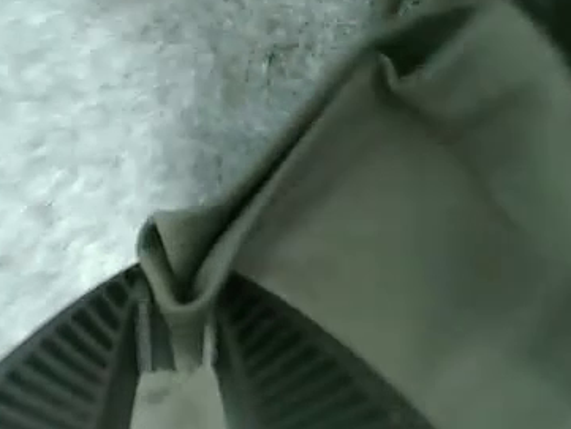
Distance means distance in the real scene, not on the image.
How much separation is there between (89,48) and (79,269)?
0.059m

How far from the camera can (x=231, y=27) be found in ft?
0.546

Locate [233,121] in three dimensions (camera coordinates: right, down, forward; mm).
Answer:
(-13, -23, 174)

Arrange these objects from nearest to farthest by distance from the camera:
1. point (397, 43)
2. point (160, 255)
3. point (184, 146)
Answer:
1. point (160, 255)
2. point (397, 43)
3. point (184, 146)

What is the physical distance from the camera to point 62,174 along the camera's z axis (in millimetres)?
179

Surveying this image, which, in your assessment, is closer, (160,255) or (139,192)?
(160,255)

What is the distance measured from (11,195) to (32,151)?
14mm

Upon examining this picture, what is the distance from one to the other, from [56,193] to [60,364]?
0.289 ft

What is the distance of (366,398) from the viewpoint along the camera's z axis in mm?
98

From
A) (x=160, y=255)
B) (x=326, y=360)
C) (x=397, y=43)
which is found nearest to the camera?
(x=326, y=360)

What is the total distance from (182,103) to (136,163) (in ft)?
0.065

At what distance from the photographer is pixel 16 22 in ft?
0.543

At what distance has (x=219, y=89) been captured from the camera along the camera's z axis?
171 mm

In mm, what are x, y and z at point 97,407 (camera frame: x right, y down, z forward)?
(-25, 25, 94)

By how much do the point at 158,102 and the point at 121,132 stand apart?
0.013 metres

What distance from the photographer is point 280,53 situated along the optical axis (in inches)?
6.63

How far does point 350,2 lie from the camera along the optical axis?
0.538ft

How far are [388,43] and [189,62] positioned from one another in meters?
0.048

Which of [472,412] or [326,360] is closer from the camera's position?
[326,360]

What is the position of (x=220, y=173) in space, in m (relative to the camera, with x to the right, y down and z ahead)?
(-0.016, -0.010, 0.179)

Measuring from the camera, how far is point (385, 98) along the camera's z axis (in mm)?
161

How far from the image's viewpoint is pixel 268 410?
97mm
